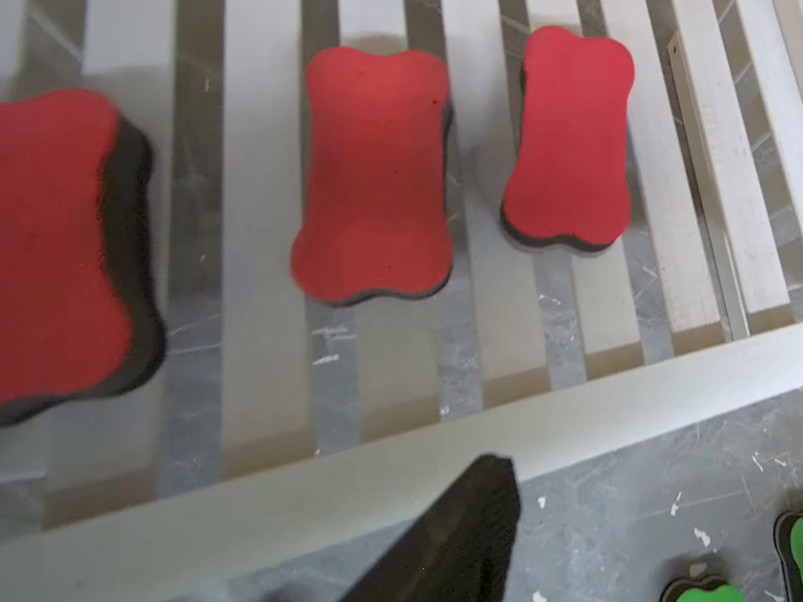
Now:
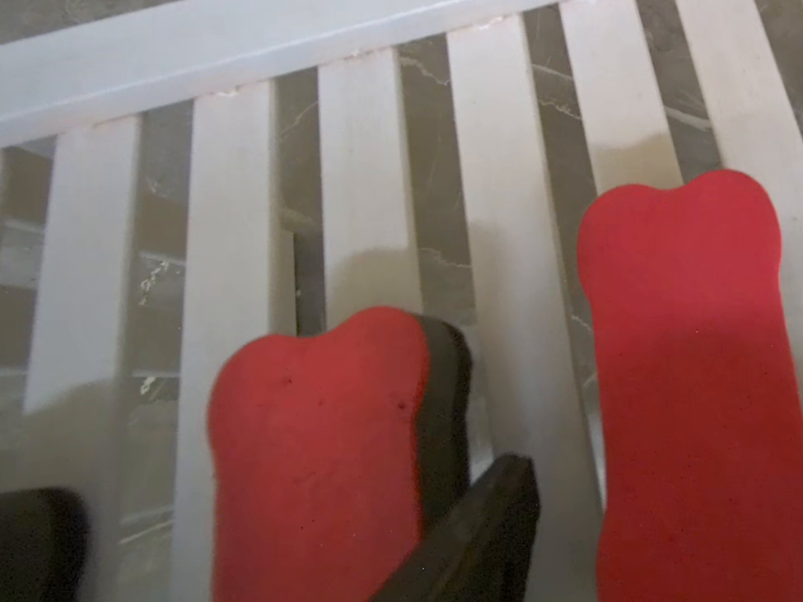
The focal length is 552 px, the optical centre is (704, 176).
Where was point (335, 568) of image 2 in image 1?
[396, 167]
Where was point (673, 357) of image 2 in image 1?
[588, 104]
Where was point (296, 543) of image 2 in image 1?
[371, 152]
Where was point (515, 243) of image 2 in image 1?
[476, 49]
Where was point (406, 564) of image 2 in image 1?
on the gripper
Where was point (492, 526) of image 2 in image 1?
on the gripper
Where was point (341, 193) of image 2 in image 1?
out of view
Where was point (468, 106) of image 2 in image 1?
out of view
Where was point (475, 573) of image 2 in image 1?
on the gripper
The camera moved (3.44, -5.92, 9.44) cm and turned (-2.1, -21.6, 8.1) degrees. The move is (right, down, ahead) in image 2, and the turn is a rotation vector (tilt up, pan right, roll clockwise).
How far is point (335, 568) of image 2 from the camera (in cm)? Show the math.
Same point in image 1: (396, 167)
Lens distortion: small, but non-square pixels can throw off triangulation
Estimated depth ≈ 8.8 cm
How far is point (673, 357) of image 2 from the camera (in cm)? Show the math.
Same point in image 1: (588, 104)
Lens distortion: small, but non-square pixels can throw off triangulation
Estimated depth ≈ 9.7 cm
